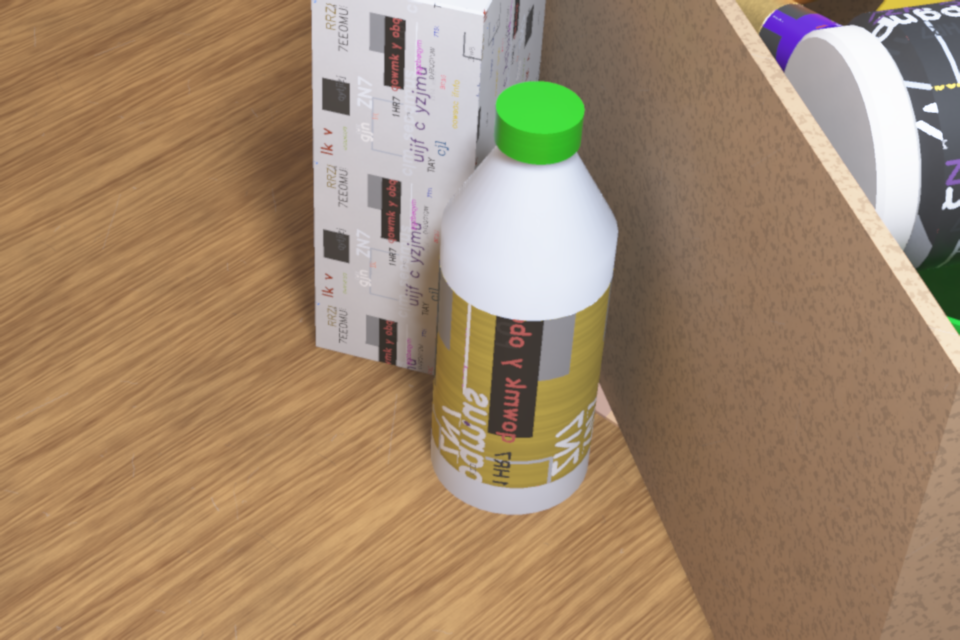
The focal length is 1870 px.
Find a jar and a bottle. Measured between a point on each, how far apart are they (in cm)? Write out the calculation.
Jar: at (894, 118), depth ≈ 57.5 cm
Bottle: at (522, 311), depth ≈ 65.2 cm
Difference in the image plane ≈ 12.7 cm
Depth difference = 65.2 - 57.5 = 7.7 cm
Straight-line distance = √(difference in the image plane² + depth difference²) = √(12.7² + 7.7²) = 14.9 cm
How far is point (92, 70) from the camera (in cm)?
92.6
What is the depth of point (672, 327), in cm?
67.8
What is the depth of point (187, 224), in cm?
84.2
